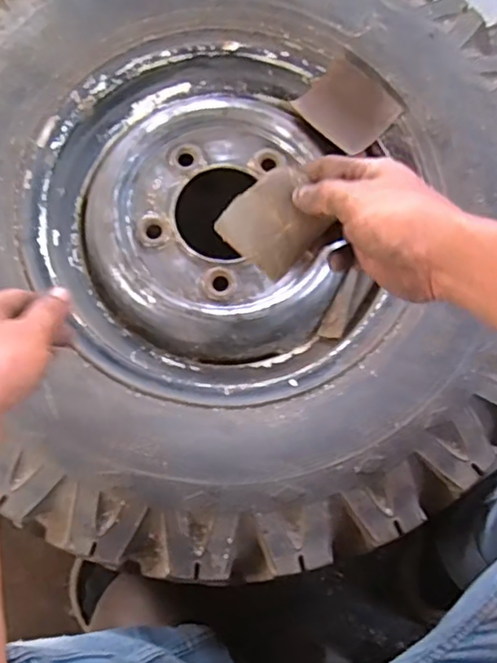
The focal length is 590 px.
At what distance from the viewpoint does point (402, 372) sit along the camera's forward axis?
59.7 cm

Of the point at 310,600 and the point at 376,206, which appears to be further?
the point at 310,600

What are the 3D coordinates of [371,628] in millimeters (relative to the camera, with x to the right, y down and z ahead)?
(152, 367, 718)

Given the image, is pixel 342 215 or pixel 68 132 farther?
pixel 68 132

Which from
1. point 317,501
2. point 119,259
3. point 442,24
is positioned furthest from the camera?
point 442,24

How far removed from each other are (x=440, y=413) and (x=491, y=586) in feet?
0.561

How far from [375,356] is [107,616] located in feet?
1.387

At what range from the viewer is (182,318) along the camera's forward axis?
2.057ft

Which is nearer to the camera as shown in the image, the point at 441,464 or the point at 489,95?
the point at 441,464

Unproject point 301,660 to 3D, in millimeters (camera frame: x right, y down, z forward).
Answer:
(64, 399, 698)

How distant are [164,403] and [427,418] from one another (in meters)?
0.260

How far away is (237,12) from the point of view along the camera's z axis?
2.298 ft

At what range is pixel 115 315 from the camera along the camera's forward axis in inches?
25.94

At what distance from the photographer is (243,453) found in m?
0.560

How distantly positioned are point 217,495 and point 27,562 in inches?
12.23

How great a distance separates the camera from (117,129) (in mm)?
718

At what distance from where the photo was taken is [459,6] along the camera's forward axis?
2.349ft

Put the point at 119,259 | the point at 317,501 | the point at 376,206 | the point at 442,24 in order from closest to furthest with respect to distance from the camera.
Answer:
the point at 376,206, the point at 317,501, the point at 119,259, the point at 442,24

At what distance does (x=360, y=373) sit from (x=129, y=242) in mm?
289

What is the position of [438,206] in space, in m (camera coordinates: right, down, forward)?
(0.115, -0.075, 0.363)

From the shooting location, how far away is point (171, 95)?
0.733 m

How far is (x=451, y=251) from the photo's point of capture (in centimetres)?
35.6

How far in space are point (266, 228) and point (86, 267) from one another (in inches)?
12.57
